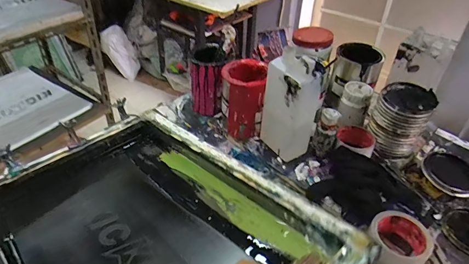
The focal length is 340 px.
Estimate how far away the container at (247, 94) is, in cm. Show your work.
Opposite edges: (246, 58), (237, 140)
Actual span ~ 18.3 cm
Span in the image = sqrt((246 - 237)**2 + (140 - 58)**2) = 82 px
Depth = focal length * actual span / span in the image = 340 * 18.3 / 82 = 75.9 cm
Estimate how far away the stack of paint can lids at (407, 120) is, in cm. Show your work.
Opposite edges: (417, 84), (379, 155)
Actual span ~ 16.6 cm
Span in the image = sqrt((417 - 379)**2 + (155 - 84)**2) = 81 px
Depth = focal length * actual span / span in the image = 340 * 16.6 / 81 = 69.7 cm
